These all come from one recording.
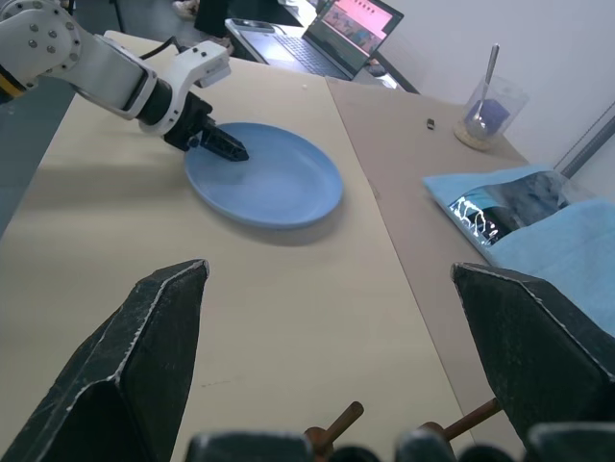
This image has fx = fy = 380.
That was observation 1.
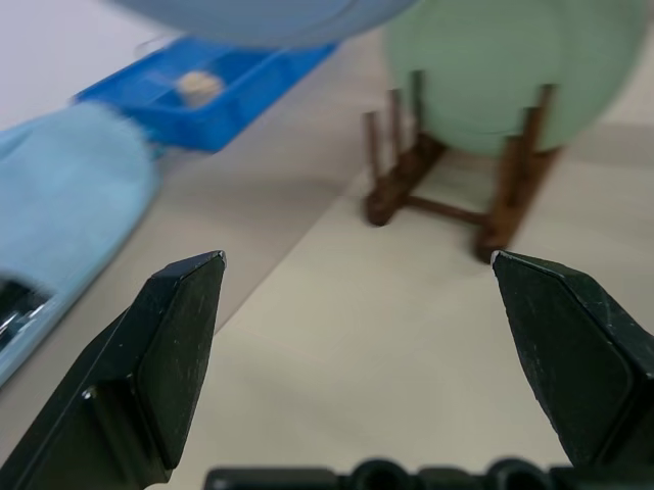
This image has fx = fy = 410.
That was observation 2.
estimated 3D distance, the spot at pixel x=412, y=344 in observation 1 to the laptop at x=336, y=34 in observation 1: 1104 mm.
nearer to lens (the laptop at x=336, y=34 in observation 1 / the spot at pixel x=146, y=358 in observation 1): The spot at pixel x=146, y=358 in observation 1.
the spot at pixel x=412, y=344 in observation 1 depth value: 367 mm.
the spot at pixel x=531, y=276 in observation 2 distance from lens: 86 mm.
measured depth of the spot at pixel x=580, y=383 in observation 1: 61 mm.
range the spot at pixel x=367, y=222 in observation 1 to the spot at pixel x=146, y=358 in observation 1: 425 mm.
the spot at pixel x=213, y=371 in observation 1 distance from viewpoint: 295 mm.
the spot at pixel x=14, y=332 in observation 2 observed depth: 286 mm.
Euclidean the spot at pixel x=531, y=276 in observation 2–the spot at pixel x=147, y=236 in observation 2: 372 mm.
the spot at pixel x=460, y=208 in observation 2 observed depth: 335 mm.
